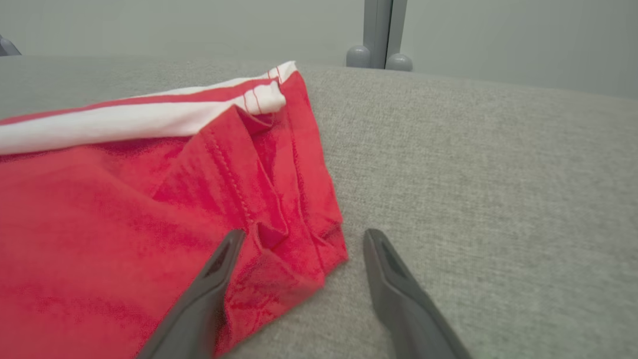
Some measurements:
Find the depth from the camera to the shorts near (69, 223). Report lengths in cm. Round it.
It's roughly 10 centimetres from the lens.

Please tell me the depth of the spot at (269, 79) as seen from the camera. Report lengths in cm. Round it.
I'd estimate 16 centimetres.

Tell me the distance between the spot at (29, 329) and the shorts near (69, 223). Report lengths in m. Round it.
roughly 0.04 metres

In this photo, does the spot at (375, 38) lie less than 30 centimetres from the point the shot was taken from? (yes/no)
No.

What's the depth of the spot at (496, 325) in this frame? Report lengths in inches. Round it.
Maybe 3 inches.

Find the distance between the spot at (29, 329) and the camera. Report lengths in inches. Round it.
Looks like 3 inches.

